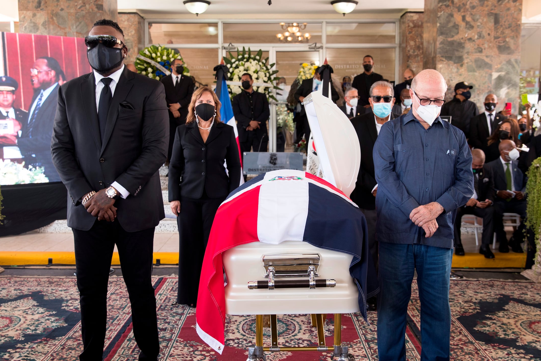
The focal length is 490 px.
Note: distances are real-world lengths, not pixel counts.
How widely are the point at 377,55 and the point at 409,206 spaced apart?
9.75 m

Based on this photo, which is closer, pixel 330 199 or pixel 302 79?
pixel 330 199

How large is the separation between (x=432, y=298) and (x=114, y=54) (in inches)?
77.7

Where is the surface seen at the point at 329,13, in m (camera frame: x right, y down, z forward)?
(1.33, -3.78, 11.34)

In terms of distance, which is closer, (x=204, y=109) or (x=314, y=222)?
(x=314, y=222)

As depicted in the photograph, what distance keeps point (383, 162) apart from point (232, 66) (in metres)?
5.92

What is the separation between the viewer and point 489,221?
5.32 meters

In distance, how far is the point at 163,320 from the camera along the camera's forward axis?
3521 mm

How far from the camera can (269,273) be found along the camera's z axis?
2051mm

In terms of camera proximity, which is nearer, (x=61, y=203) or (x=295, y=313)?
(x=295, y=313)

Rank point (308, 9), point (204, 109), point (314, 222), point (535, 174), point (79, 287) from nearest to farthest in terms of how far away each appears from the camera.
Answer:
point (314, 222) → point (79, 287) → point (204, 109) → point (535, 174) → point (308, 9)

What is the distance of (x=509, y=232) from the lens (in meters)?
6.30

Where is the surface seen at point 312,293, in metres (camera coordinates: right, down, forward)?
(0.18, 0.48, 2.08)

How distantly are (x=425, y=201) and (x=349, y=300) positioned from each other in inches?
27.0

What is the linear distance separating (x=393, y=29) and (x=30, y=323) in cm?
1024

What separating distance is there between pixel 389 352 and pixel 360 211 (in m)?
0.87

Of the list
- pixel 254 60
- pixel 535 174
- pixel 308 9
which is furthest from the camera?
pixel 308 9

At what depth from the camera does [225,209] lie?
2.16 meters

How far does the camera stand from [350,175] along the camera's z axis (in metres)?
2.65

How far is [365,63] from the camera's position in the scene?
869 centimetres

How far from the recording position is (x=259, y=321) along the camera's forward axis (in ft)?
7.81

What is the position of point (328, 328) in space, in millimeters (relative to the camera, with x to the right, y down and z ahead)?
(397, 1016, 3378)

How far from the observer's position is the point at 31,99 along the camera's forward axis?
22.4 ft
